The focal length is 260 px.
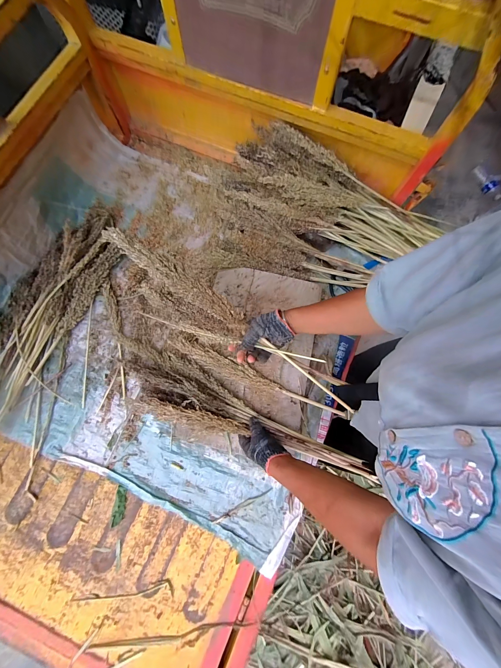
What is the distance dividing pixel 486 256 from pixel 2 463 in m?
1.065

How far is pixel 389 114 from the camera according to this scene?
67.9 centimetres

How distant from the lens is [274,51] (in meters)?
0.564

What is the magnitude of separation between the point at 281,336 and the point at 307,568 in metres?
1.097

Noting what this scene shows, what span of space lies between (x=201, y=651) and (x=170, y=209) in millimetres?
1154

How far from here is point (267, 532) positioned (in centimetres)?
63.7

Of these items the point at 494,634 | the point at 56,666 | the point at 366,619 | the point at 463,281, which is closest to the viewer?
the point at 494,634

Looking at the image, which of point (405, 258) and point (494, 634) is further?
point (405, 258)

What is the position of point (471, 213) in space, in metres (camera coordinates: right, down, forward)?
(1.196, -0.656, 1.397)

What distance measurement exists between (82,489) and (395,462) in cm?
75.2

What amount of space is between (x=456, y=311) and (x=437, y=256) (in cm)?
8.7

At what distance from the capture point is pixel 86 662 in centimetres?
57.8

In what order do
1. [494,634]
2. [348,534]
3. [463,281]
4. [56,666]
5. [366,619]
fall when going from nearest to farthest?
[494,634] < [463,281] < [348,534] < [56,666] < [366,619]

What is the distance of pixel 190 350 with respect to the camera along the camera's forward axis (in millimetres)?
674

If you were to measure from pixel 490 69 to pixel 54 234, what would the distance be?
1047 millimetres

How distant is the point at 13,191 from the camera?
66.2 cm

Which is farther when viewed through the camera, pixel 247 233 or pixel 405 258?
pixel 247 233

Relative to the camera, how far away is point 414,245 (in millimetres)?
748

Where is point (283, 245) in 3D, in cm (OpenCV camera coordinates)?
(9.5, -25.5, 73.9)

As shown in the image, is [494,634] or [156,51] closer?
[494,634]

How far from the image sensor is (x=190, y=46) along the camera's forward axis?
59.6 cm

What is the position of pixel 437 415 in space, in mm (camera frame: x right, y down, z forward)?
(178, 77, 245)

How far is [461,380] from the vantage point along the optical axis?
0.230 metres
